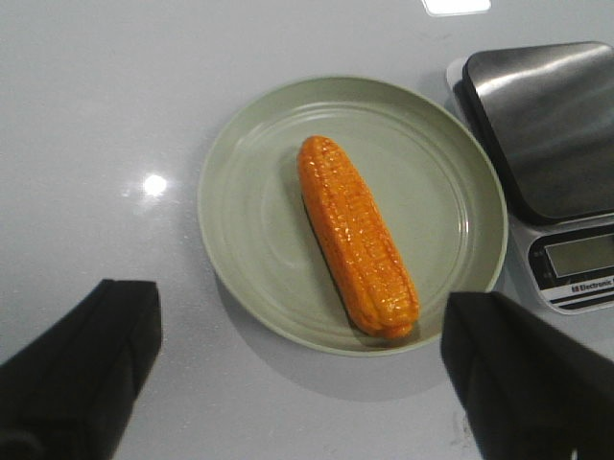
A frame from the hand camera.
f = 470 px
| camera-to-spot at <462, 78> distance (inches) | 13.7 |
| the spot at <274, 431> distance from viewpoint (inches) | 10.3 |
| proximity winner the spot at <246, 25> vs the spot at <374, 172> | spot at <374, 172> |
| the spot at <55, 45> camera range (inches) | 14.1 |
| farther object (the spot at <483, 418> | the spot at <166, 428>) | spot at <166, 428> |
